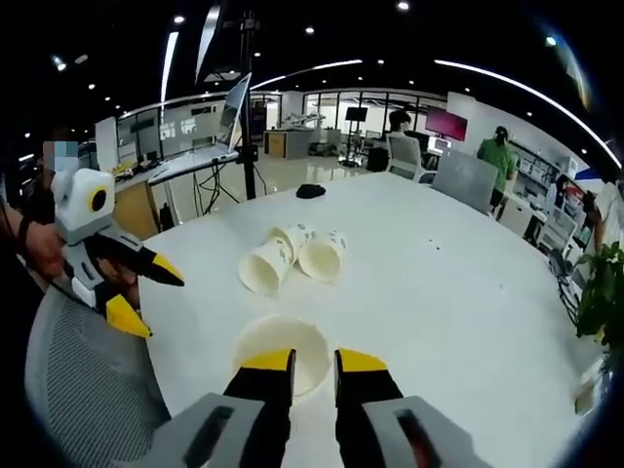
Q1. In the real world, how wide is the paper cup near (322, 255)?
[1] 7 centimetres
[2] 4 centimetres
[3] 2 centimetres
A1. 1

